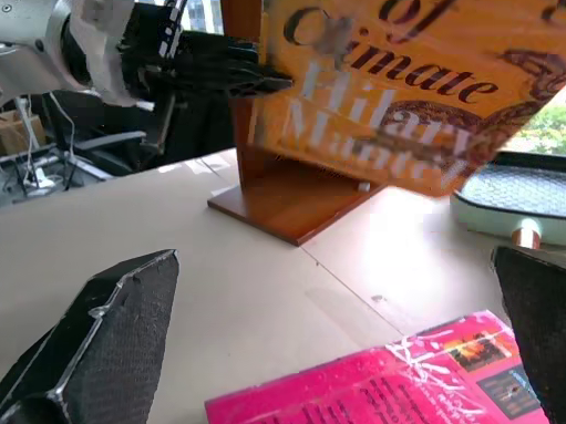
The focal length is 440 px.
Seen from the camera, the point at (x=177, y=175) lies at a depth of 25.0 inches.
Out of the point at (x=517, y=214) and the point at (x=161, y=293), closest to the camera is the point at (x=161, y=293).
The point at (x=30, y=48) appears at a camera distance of 10.8 inches.
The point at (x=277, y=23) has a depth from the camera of 9.2 inches.
